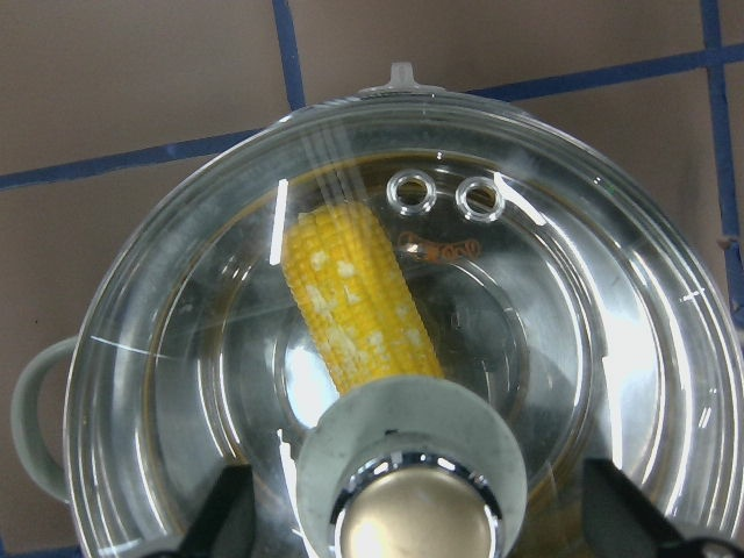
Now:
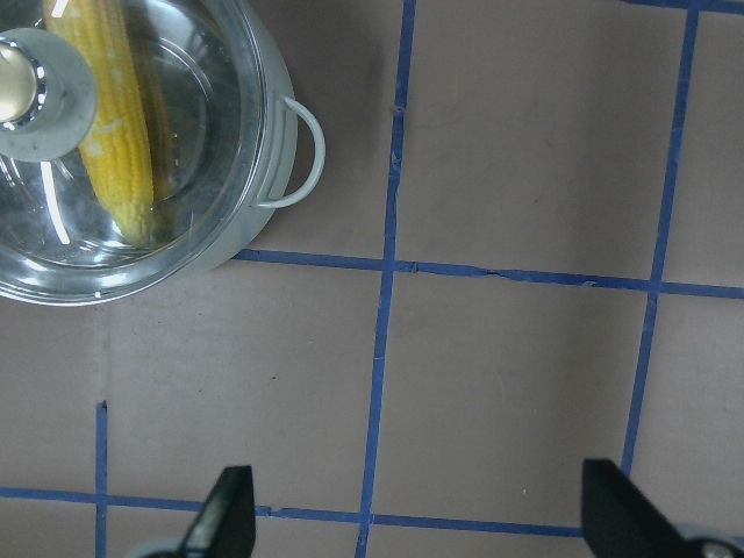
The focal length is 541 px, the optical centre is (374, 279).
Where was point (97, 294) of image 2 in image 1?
out of view
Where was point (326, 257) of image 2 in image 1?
hidden
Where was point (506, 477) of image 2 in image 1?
out of view
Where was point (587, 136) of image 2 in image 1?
out of view
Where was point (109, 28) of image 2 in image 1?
[390, 272]
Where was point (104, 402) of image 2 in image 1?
out of view
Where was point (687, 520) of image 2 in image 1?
out of view
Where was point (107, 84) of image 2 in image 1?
[408, 356]
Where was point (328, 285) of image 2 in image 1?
hidden
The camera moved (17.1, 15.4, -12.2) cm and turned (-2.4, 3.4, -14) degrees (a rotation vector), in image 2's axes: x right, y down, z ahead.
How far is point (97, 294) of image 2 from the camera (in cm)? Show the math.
Same point in image 1: out of view, so can't triangulate
Depth by eye ≈ 33.6 cm
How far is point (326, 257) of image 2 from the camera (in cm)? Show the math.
Same point in image 1: hidden, so can't triangulate
Depth by eye ≈ 46.7 cm
